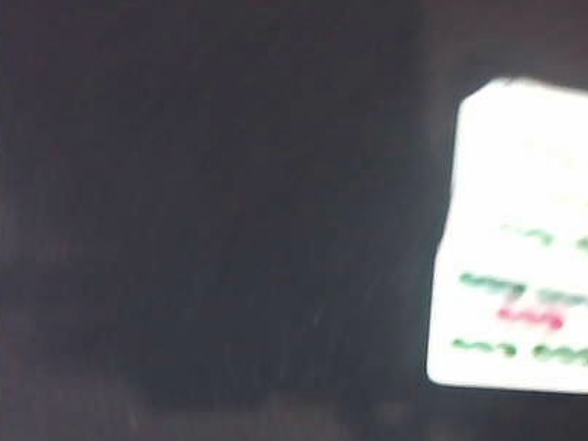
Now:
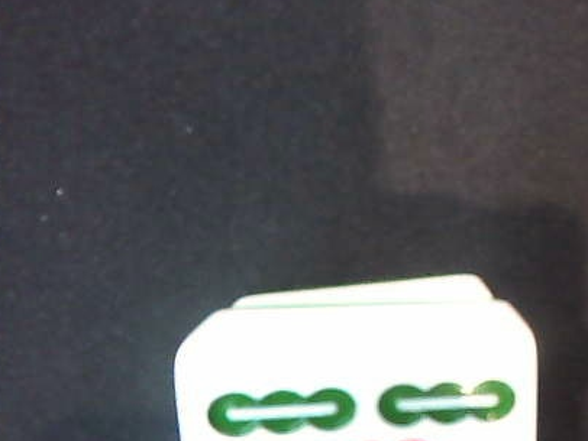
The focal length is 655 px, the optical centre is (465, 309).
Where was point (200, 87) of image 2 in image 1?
out of view
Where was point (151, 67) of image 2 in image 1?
out of view
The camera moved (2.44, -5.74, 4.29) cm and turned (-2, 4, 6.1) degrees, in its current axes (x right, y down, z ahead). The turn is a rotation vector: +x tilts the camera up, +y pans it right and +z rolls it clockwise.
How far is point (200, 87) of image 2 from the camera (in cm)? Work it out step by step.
In image 1: out of view, so can't triangulate
Depth ≈ 11.5 cm
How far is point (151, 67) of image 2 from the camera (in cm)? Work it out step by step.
In image 1: out of view, so can't triangulate
Depth ≈ 11.4 cm
